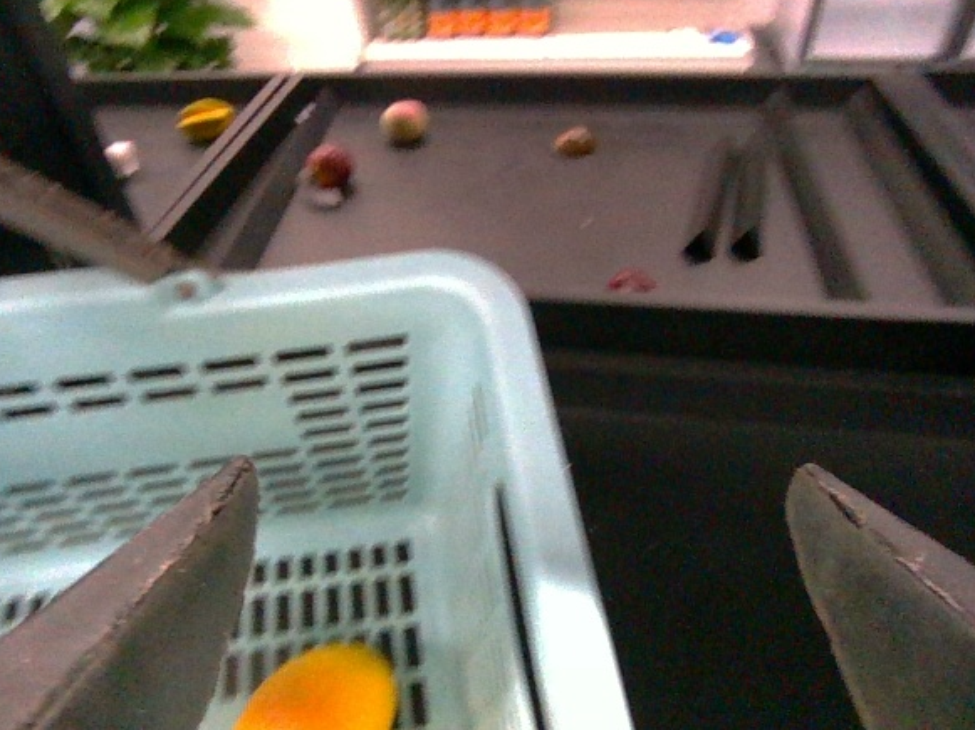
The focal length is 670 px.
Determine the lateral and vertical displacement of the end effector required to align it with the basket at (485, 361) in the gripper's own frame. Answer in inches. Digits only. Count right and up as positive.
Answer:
(-0.1, -2.6)
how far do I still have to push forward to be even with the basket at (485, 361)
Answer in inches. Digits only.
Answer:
5.5
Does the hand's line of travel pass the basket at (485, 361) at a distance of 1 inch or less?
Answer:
no
